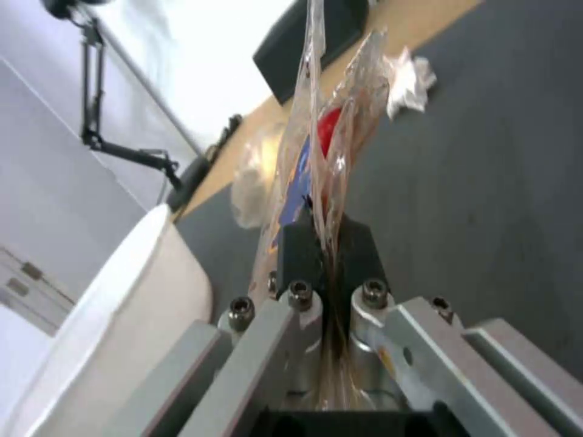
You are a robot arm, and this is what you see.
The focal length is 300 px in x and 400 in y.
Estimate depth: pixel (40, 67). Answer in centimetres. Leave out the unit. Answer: 95
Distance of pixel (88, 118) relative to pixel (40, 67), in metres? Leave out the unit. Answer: 0.38
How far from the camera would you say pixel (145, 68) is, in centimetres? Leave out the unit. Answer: 87
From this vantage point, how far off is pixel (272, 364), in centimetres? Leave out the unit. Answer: 7
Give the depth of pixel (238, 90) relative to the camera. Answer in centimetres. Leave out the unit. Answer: 80
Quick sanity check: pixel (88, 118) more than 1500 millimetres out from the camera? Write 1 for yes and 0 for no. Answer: 0
